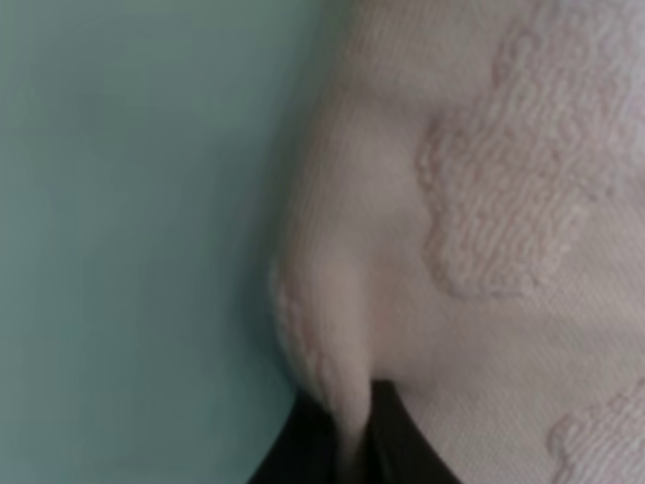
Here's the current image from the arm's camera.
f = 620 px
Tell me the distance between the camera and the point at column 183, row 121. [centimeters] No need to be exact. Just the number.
10
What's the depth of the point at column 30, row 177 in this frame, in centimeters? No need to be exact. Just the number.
10
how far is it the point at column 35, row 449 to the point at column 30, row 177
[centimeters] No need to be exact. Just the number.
6
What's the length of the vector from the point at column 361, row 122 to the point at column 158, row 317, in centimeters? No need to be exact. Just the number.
5
